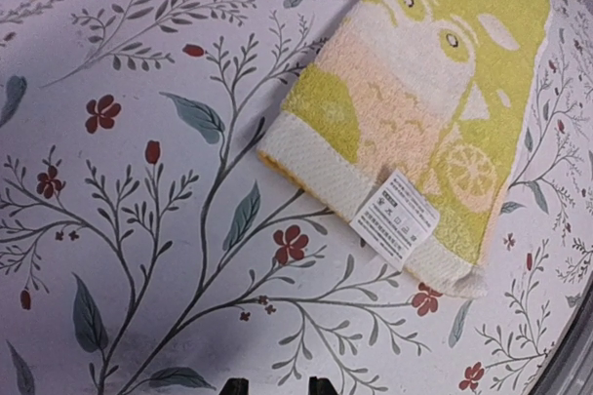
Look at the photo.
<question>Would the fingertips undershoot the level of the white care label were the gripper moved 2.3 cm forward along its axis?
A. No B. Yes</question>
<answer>B. Yes</answer>
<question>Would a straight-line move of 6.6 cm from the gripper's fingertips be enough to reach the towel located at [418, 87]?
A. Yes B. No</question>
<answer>B. No</answer>
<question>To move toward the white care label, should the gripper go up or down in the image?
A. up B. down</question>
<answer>A. up</answer>
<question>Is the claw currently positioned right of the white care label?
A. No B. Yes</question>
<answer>A. No</answer>
